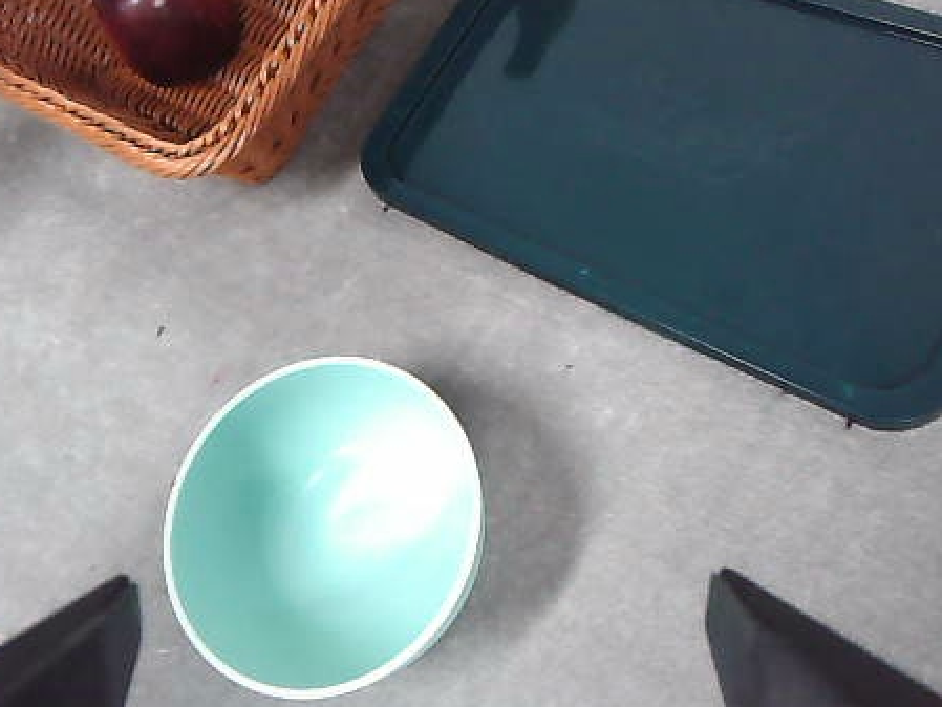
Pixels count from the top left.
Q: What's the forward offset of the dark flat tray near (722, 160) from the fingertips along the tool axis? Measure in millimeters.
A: Close to 287mm.
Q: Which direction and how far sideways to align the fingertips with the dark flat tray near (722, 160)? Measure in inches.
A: That's 4.8in to the right.
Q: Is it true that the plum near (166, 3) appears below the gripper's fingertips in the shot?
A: No.
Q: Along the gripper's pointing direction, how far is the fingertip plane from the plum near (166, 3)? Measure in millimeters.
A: 377mm along the approach axis.
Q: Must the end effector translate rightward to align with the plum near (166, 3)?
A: no
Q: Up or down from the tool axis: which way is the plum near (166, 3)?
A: Shift up.
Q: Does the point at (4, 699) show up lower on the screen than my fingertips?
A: Yes.
